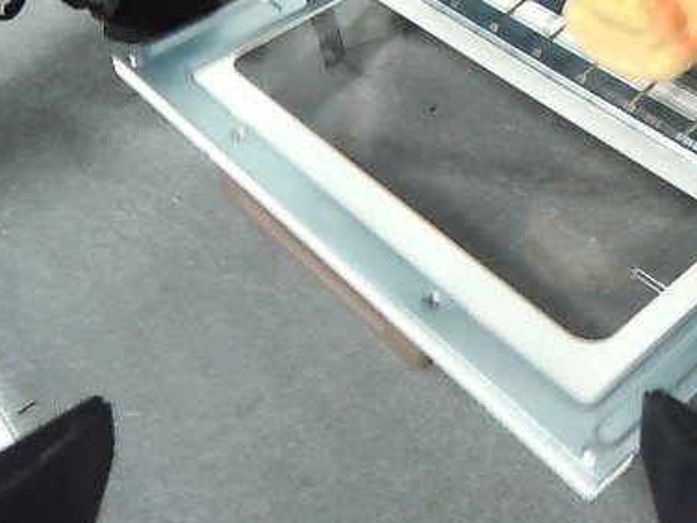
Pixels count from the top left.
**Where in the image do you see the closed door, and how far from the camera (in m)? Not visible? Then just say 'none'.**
none

**Locate a door with one point. Not visible? Then just say 'none'.**
[380, 260]

